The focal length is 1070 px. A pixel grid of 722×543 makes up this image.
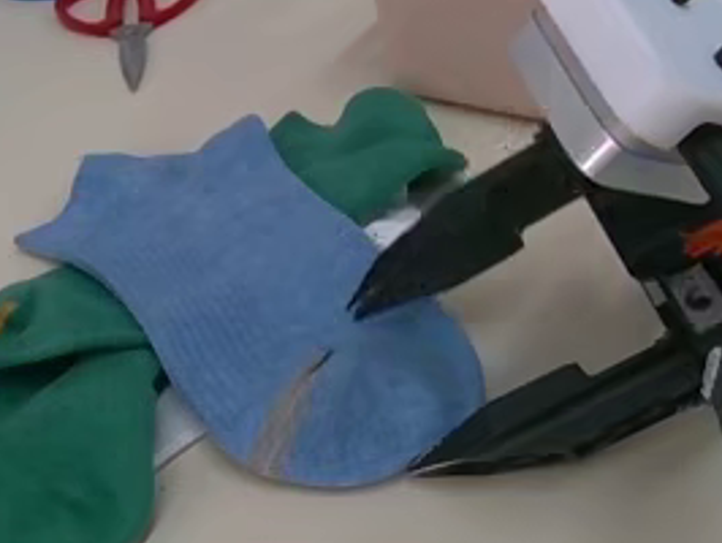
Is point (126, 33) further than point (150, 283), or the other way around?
point (126, 33)

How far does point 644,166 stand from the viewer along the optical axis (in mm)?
223

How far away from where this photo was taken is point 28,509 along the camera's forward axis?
27.2cm

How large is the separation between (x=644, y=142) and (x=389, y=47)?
24.8cm

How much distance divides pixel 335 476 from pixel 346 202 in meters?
0.124

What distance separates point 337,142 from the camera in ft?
1.354

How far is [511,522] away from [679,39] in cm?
11.8

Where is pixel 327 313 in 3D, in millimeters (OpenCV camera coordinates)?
(-11, 12, 326)

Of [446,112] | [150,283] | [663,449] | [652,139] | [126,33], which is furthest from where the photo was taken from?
[126,33]

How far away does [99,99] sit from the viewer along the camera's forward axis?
520mm

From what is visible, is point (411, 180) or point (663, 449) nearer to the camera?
point (663, 449)

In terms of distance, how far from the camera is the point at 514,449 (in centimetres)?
27.0

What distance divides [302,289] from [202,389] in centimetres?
5.0

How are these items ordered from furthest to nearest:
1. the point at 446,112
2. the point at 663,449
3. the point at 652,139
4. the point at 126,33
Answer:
1. the point at 126,33
2. the point at 446,112
3. the point at 663,449
4. the point at 652,139

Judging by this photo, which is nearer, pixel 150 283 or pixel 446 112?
pixel 150 283

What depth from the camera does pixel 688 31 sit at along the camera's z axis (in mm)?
222

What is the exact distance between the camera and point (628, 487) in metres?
0.267

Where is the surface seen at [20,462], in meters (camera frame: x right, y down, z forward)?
(-0.091, 0.051, 0.282)

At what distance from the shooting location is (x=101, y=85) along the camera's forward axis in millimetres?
537

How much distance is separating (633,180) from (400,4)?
9.03 inches

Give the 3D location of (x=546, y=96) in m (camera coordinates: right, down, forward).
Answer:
(0.040, -0.038, 0.240)

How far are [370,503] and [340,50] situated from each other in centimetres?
29.3

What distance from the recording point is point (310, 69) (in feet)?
1.661
